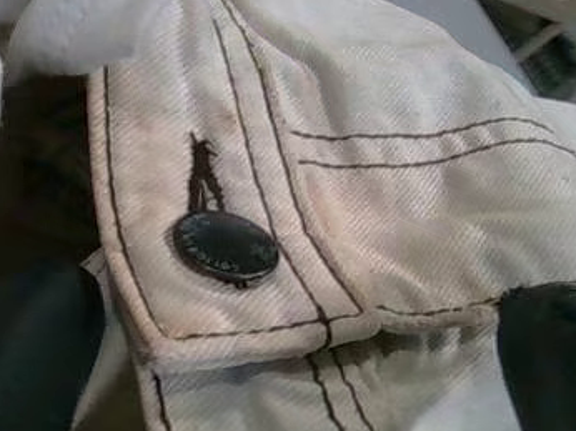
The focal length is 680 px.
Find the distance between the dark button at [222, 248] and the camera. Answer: Roughly 100mm from the viewpoint.
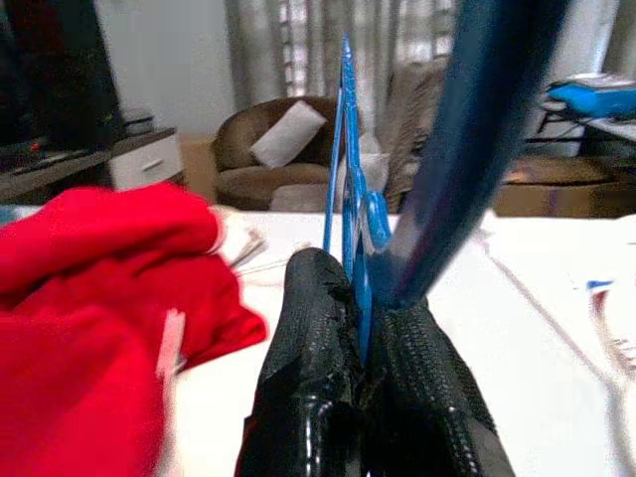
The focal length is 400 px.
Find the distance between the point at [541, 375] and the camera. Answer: Roughly 279mm from the viewpoint.
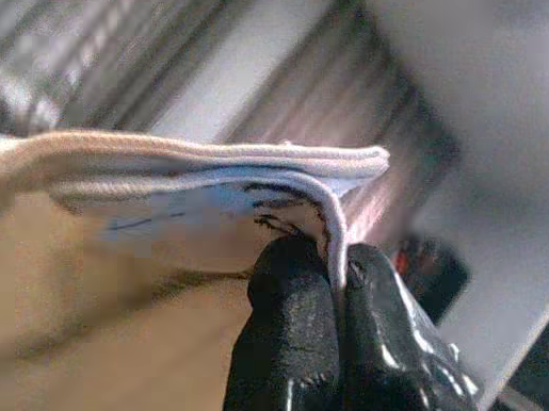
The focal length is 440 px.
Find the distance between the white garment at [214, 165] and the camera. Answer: Roughly 74mm from the viewpoint.
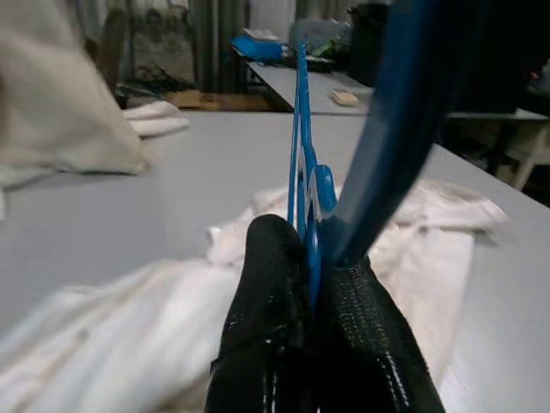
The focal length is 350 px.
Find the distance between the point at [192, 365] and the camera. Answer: Roughly 142mm from the viewpoint.
